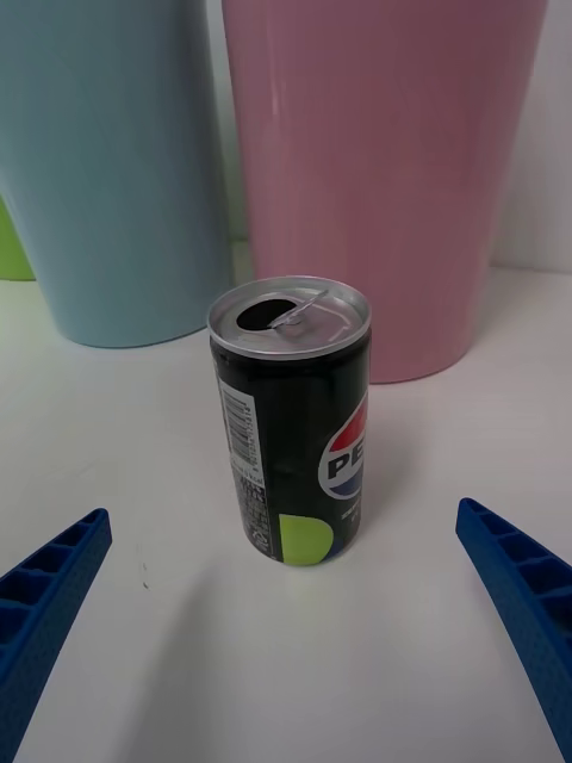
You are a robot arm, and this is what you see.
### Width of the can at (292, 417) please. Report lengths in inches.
Approximately 1.9in.

